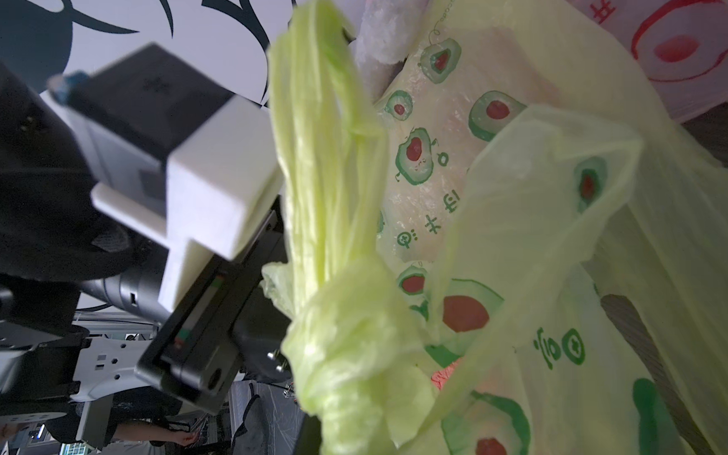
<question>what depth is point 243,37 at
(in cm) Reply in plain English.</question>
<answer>The estimated depth of point 243,37 from the camera is 49.5 centimetres.</answer>
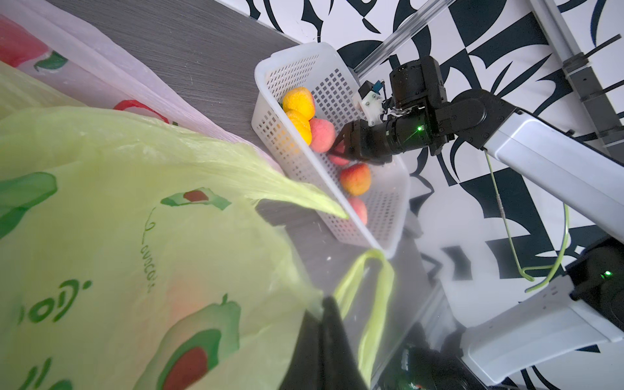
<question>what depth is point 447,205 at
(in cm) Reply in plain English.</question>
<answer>The estimated depth of point 447,205 from the camera is 66.6 centimetres.</answer>
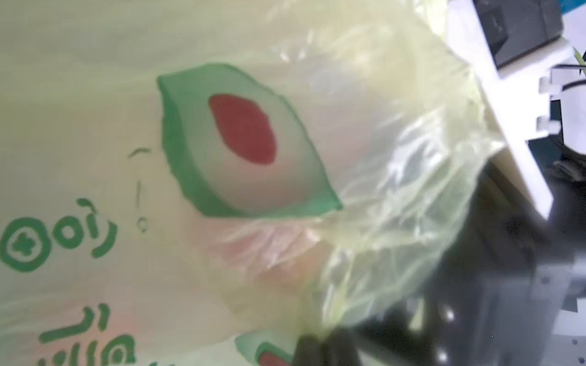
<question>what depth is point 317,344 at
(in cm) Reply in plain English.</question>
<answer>The estimated depth of point 317,344 from the camera is 8.1 centimetres.</answer>
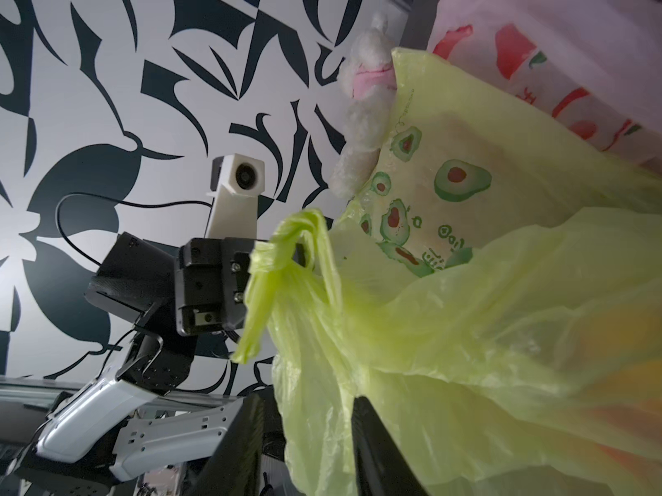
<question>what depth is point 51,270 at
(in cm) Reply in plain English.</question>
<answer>The estimated depth of point 51,270 from the camera is 55.1 centimetres.</answer>
